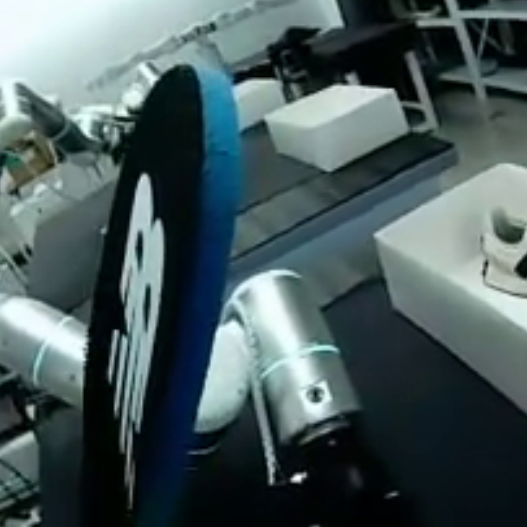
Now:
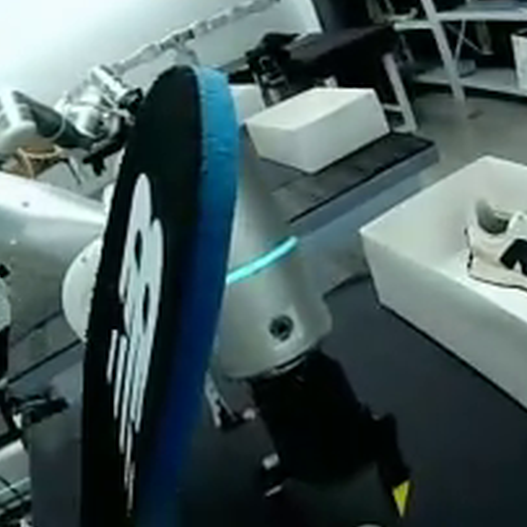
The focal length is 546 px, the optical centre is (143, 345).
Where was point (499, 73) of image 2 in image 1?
[522, 74]
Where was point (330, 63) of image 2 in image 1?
[352, 59]
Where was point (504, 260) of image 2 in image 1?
[519, 270]
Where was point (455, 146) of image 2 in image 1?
[476, 148]
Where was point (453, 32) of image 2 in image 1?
[475, 30]
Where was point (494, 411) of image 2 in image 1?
[502, 423]
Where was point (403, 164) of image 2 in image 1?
[422, 166]
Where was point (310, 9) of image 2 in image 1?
[332, 3]
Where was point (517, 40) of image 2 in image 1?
out of view
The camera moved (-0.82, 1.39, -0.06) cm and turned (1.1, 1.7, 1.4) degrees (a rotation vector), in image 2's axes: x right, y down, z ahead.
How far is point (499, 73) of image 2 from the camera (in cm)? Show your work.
Same point in image 1: (522, 74)
Lens distortion: too large to triangulate
Estimated depth ≈ 304.5 cm
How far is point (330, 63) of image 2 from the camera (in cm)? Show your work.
Same point in image 1: (352, 59)
Lens distortion: too large to triangulate
Estimated depth ≈ 302.1 cm
